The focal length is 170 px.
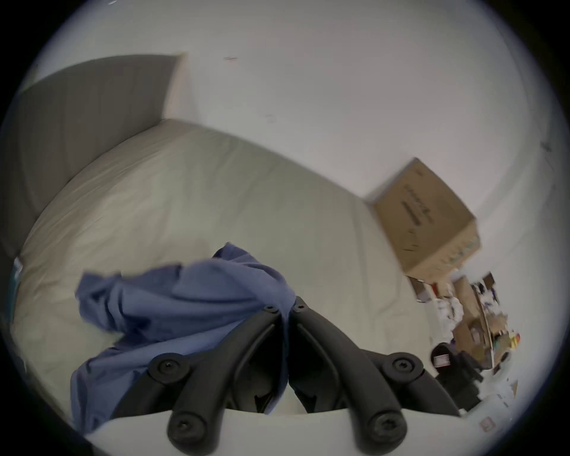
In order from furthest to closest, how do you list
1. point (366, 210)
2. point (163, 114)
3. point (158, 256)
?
point (366, 210) > point (163, 114) > point (158, 256)

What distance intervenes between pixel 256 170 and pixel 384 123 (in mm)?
768

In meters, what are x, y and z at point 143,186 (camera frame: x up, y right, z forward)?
(0.115, -0.387, 0.348)

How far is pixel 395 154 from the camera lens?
0.855 m

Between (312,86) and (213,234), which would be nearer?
(213,234)

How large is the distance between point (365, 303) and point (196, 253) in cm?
50.3

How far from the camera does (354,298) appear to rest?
459mm

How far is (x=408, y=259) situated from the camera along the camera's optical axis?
0.761 m

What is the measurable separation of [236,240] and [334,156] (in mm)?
779

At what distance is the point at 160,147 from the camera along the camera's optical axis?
1.558 feet

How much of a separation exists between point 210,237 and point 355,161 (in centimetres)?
91.4

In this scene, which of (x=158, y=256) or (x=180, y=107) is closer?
(x=158, y=256)

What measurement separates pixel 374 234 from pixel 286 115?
0.770m

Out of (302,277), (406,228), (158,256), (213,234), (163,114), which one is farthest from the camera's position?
(406,228)

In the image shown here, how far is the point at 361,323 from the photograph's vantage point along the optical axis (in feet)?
1.342

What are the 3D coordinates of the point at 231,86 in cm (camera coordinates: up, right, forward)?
(69.6, -26.2, 60.6)

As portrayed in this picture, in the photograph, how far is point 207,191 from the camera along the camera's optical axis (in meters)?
0.451

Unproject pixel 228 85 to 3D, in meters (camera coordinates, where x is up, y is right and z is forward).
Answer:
(0.702, -0.279, 0.599)

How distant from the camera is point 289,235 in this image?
503 millimetres

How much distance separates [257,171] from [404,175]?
0.979 meters

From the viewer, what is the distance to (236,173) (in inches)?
22.76

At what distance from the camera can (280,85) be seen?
61.7 cm
